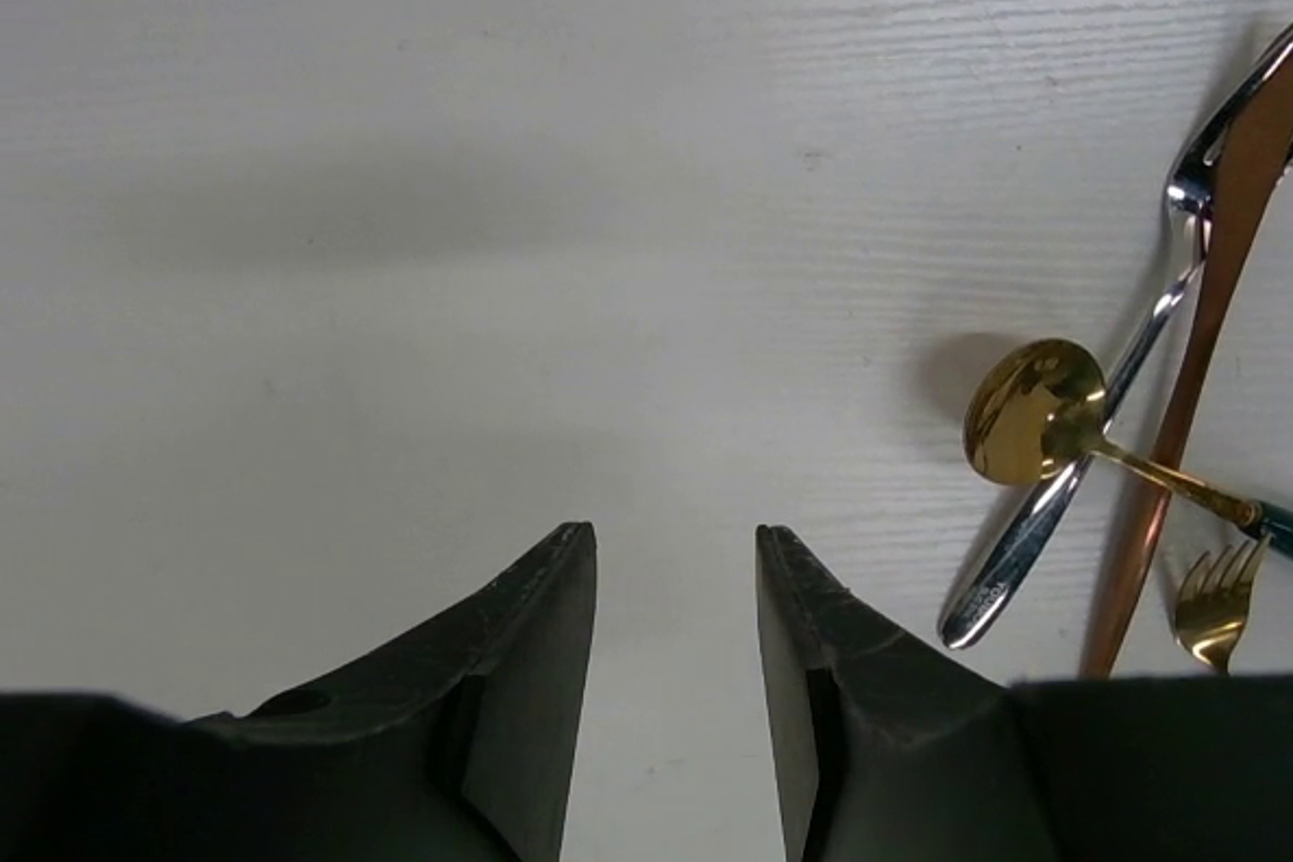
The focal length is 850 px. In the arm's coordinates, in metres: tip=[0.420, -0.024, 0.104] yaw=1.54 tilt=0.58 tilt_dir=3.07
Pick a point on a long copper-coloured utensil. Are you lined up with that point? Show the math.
Long copper-coloured utensil: pixel (1250, 164)
Going straight down, the gripper lands at: (672, 411)
Offset right in the picture ≈ 0.144 m
Offset up in the picture ≈ 0.062 m
Picture right, in the arm's axes = (cos(yaw), sin(yaw)) = (cos(1.54), sin(1.54)) = (0.031, 1.000)
Picture up, in the arm's axes = (-sin(yaw), cos(yaw)) = (-1.000, 0.031)
Move = offset right · picture right + offset up · picture up = 0.144 · (0.031, 1.000) + 0.062 · (-1.000, 0.031) = (-0.058, 0.146) m
Target = tip + move = (0.420, -0.024) + (-0.058, 0.146) = (0.362, 0.122) m
Length of the move = √((-0.058)² + 0.146²) = 0.157 m
Lined up (within 0.02 m)? 0.157 ≥ 0.02, so no
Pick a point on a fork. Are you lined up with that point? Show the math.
Fork: pixel (1215, 590)
Going straight down, the gripper lands at: (672, 411)
Offset right in the picture ≈ 0.162 m
Offset up in the picture ≈ -0.059 m
Picture right, in the arm's axes = (cos(yaw), sin(yaw)) = (cos(1.54), sin(1.54)) = (0.031, 1.000)
Picture up, in the arm's axes = (-sin(yaw), cos(yaw)) = (-1.000, 0.031)
Move = offset right · picture right + offset up · picture up = 0.162 · (0.031, 1.000) + (-0.059) · (-1.000, 0.031) = (0.064, 0.160) m
Target = tip + move = (0.420, -0.024) + (0.064, 0.160) = (0.484, 0.136) m
Length of the move = √(0.064² + 0.160²) = 0.172 m
Lined up (within 0.02 m)? 0.172 ≥ 0.02, so no
